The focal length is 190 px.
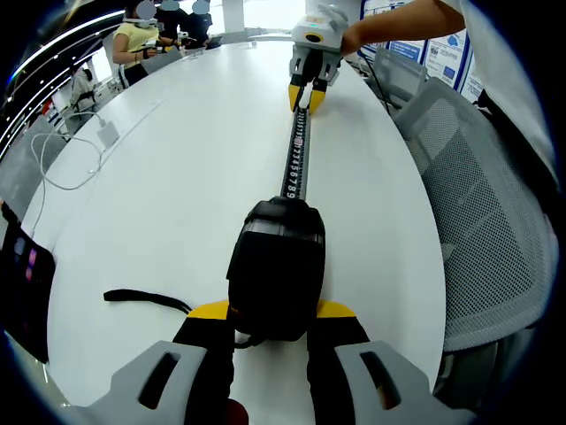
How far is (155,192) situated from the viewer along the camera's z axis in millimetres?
210

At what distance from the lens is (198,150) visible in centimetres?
25.1

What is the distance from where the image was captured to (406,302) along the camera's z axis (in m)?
0.143

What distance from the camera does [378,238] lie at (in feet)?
0.591

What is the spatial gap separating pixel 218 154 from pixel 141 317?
0.743ft

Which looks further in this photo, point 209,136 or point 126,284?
point 209,136

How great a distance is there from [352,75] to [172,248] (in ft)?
2.374

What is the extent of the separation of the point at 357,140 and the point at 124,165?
0.407m

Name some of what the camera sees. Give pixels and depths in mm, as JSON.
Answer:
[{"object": "case", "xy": [276, 266], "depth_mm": 76}]

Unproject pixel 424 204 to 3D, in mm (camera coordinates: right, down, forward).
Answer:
(205, -15, 203)

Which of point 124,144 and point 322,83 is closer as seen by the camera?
point 322,83

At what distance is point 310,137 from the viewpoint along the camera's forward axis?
26.3cm

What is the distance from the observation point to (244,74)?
1.491 feet

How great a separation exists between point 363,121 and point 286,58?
1.943ft

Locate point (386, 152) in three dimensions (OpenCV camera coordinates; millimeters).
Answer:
(176, -100, 254)

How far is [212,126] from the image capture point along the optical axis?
0.284 metres

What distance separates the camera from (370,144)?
0.261 meters

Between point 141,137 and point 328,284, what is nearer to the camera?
point 328,284
